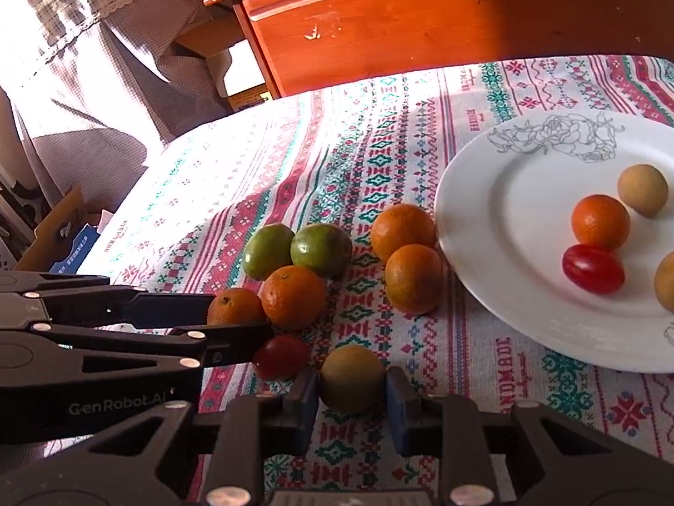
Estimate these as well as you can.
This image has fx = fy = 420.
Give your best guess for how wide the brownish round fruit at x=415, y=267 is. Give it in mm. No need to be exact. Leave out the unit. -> 25
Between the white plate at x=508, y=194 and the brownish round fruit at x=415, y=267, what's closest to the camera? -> brownish round fruit
